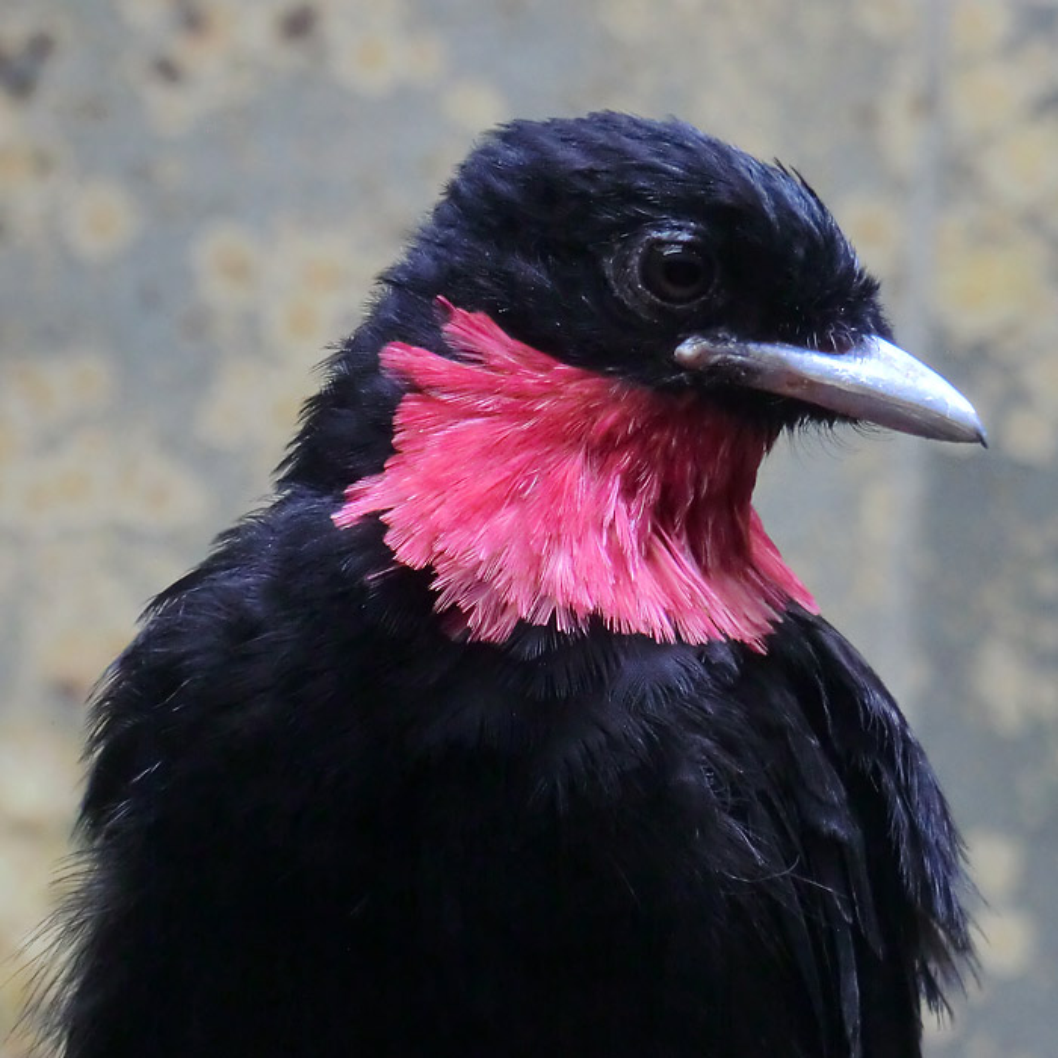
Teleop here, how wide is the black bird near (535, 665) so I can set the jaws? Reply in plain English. The span of the black bird near (535, 665) from edge to edge is 10.5cm.
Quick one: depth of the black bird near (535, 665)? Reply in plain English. The camera sees the black bird near (535, 665) at a depth of 21.1cm.
